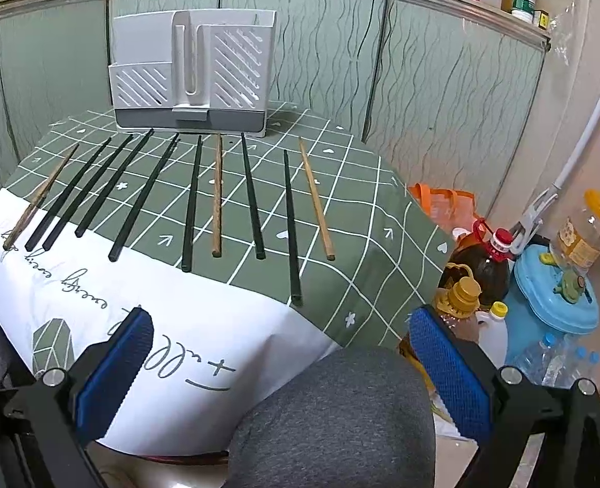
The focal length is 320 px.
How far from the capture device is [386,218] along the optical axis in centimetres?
32.8

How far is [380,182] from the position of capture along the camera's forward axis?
0.37m

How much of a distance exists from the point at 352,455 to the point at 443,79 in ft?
2.61

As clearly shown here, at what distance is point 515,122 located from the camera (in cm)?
66.1

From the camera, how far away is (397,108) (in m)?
0.74

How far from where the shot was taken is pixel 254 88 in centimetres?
38.5

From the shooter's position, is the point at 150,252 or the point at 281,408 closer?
the point at 281,408

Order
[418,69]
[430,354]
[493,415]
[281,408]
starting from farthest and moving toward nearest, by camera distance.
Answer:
[418,69]
[281,408]
[430,354]
[493,415]

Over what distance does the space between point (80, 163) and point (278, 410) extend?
1.233ft

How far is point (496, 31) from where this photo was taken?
0.53 m

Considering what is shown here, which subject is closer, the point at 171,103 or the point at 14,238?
the point at 14,238

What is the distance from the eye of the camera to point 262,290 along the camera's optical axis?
0.23 metres

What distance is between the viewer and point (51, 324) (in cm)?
17.7

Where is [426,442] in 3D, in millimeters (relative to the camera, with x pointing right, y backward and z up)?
(90, -176, -138)

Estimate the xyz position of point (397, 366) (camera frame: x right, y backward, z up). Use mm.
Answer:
(76, -225, -95)

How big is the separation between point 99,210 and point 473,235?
2.234 feet

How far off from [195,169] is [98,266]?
6.51 inches

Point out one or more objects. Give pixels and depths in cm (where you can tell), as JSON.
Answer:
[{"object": "green checked tablecloth", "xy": [365, 214], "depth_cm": 31.8}, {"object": "blue container", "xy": [551, 302]}, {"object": "grey utensil holder", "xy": [192, 75], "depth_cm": 37.2}, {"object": "jar", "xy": [585, 232]}]
